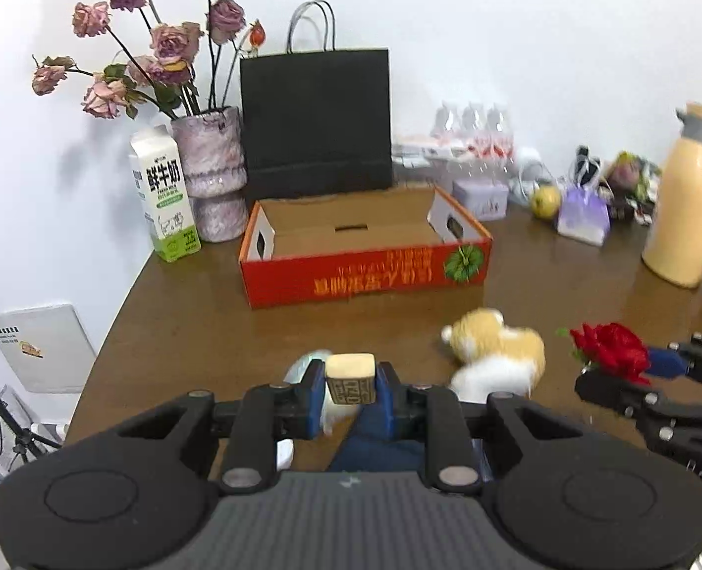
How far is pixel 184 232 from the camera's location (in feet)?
2.009

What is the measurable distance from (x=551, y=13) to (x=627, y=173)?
0.464 m

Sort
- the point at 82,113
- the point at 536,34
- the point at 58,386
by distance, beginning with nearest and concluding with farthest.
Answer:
the point at 82,113 → the point at 536,34 → the point at 58,386

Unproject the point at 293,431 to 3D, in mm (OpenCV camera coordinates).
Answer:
(-16, 40, 96)

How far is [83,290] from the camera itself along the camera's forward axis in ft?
2.557

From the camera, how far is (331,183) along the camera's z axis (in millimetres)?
648

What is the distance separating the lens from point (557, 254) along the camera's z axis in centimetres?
57.7

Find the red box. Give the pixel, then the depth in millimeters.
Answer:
(368, 276), 475 millimeters

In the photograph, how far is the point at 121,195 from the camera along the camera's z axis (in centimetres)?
68.5

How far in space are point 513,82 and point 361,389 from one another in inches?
33.00

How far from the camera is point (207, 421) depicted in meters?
0.087

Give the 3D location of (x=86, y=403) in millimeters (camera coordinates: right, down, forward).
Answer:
(-305, 138, 332)

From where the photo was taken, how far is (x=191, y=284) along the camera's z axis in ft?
1.788

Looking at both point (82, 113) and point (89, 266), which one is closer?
point (82, 113)

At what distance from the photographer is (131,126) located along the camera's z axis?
0.616 m

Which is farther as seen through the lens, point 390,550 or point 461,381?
point 461,381

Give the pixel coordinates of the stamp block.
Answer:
(351,378)

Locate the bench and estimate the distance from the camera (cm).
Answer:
[195,315], 47.5 cm

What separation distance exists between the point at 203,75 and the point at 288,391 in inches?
28.19

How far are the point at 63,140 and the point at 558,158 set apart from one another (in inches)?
46.97
